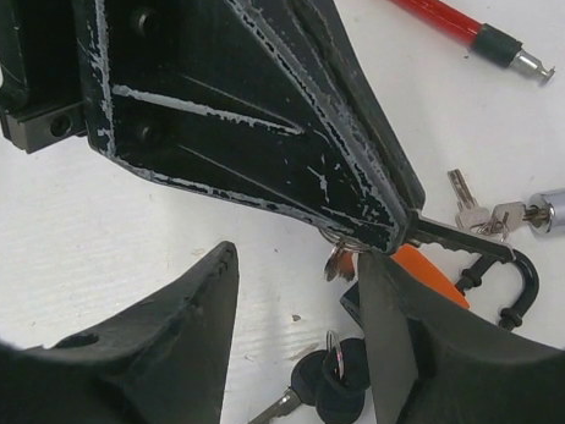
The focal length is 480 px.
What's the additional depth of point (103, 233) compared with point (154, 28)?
13.7 cm

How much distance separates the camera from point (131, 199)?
26.0 cm

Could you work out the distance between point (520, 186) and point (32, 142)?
22.8 cm

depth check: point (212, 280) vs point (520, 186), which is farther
Point (520, 186)

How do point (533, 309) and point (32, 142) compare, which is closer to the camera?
Point (32, 142)

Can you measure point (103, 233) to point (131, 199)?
2.3 cm

